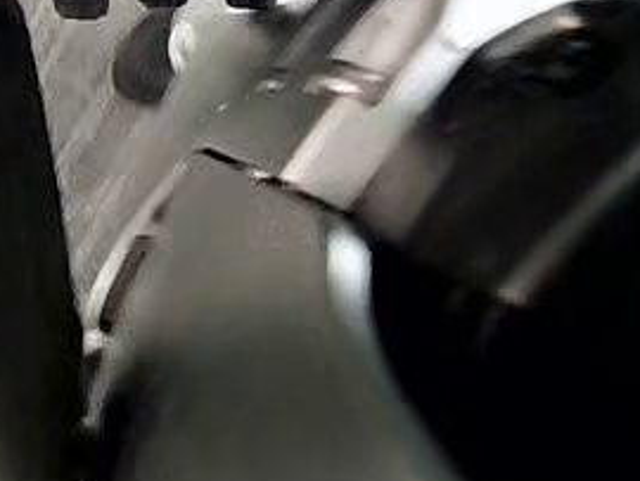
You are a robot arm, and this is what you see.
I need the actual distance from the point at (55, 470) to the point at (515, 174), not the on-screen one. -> 73 mm
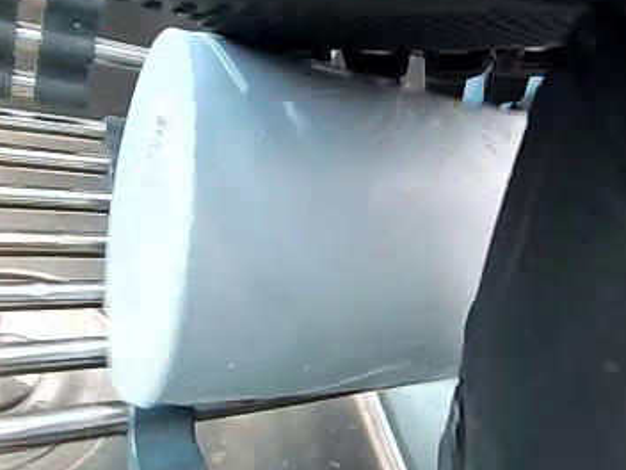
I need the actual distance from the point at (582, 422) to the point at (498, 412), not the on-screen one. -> 12 mm
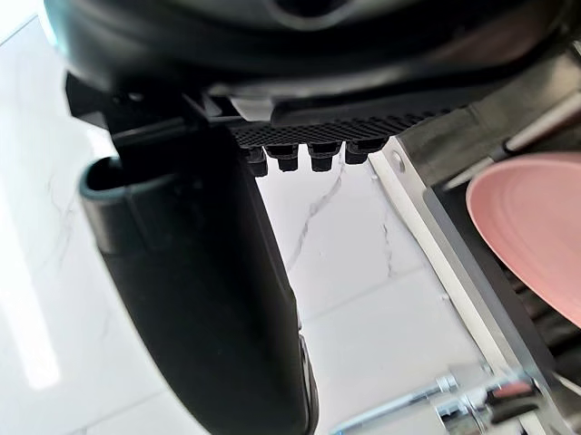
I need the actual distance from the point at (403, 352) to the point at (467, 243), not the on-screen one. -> 237 mm
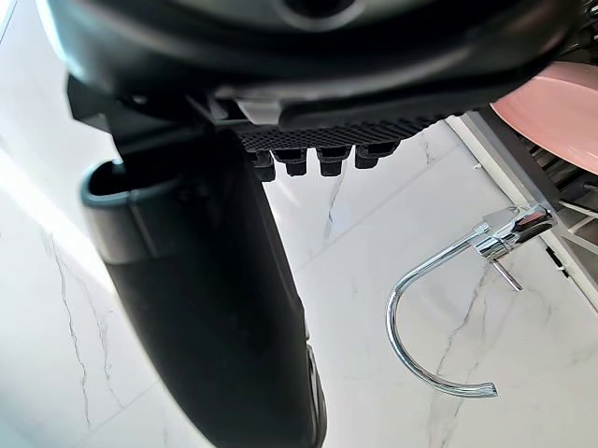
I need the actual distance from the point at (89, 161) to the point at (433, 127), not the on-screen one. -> 672 mm
